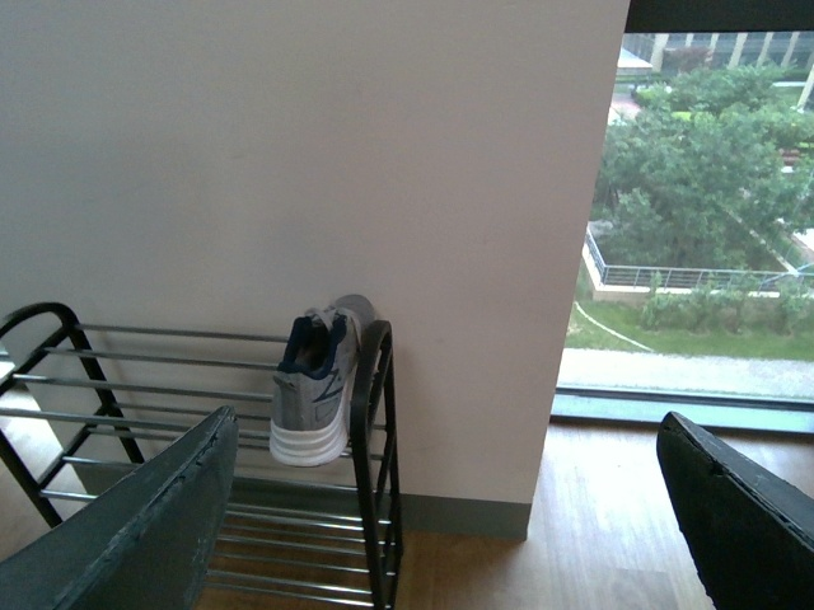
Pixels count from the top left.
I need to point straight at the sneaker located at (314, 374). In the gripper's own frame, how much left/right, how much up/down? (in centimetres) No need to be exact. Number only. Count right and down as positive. -10, 24
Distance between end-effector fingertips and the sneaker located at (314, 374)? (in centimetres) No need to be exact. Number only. 43
